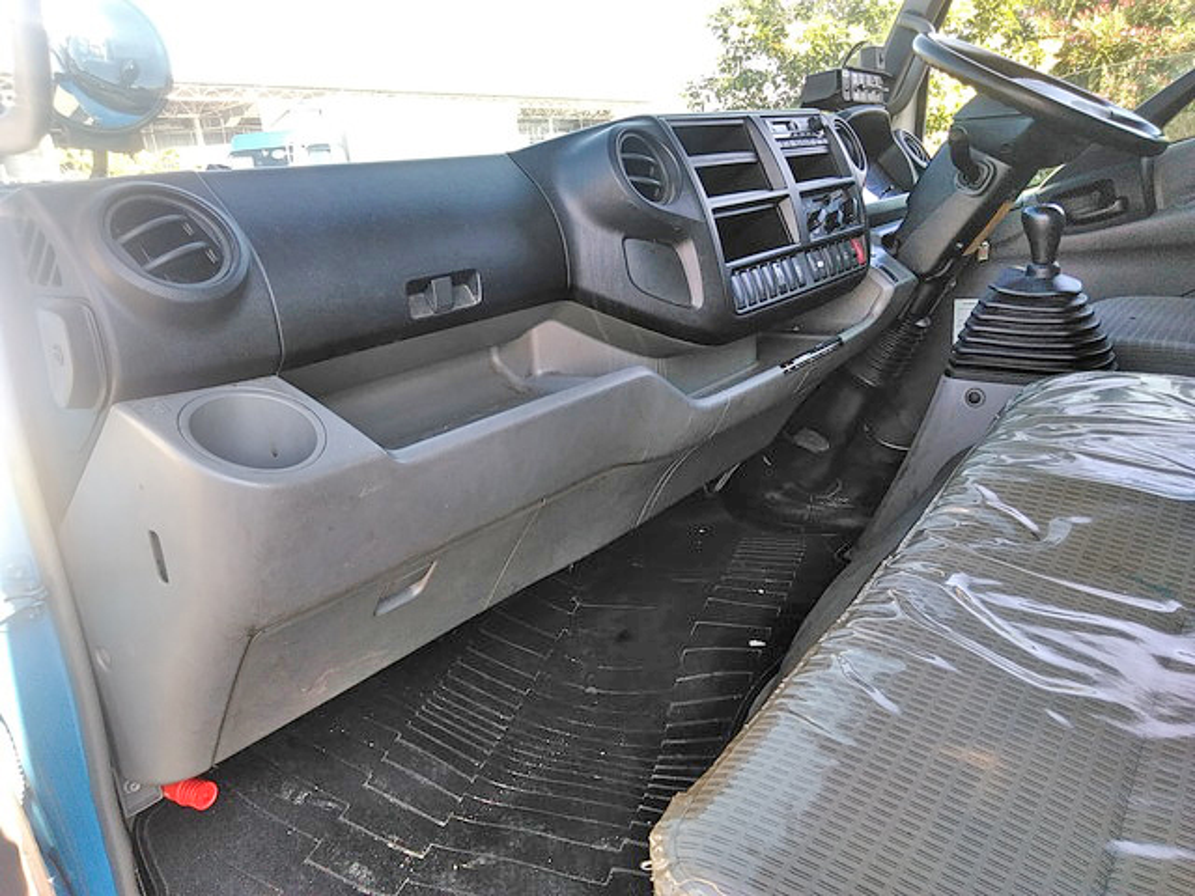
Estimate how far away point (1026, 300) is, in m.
1.01
